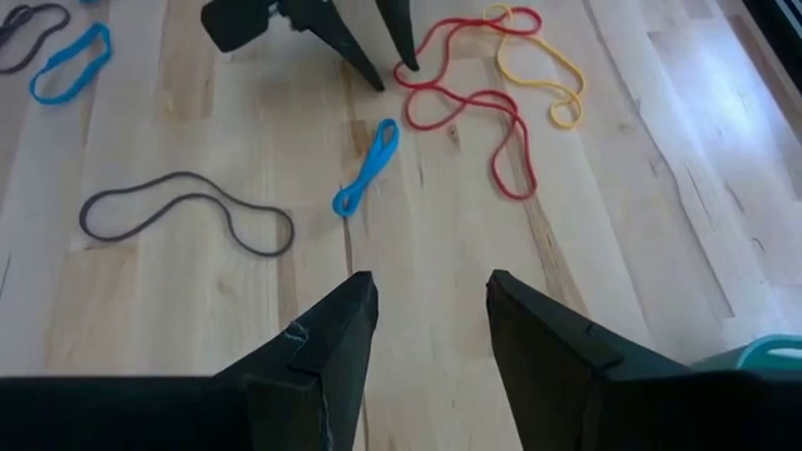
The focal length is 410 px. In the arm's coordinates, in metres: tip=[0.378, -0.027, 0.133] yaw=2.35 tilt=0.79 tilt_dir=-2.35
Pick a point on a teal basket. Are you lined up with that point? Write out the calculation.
Teal basket: pixel (772, 352)
Where the gripper would land if lowered straight down: (420, 355)
Gap right in the picture ≈ 0.175 m
Gap up in the picture ≈ -0.004 m
Picture right, in the arm's axes = (cos(yaw), sin(yaw)) = (cos(2.35), sin(2.35)) = (-0.703, 0.711)
Picture up, in the arm's axes = (-sin(yaw), cos(yaw)) = (-0.711, -0.703)
Move = gap right * picture right + gap up * picture up = 0.175 * (-0.703, 0.711) + (-0.004) * (-0.711, -0.703) = (-0.120, 0.127) m
Goal = tip + move = (0.378, -0.027) + (-0.120, 0.127) = (0.258, 0.100) m
Distance to move = sqrt((-0.120)^2 + 0.127^2) = 0.175 m
Lined up (within 0.02 m)? 0.175 >= 0.02, so no
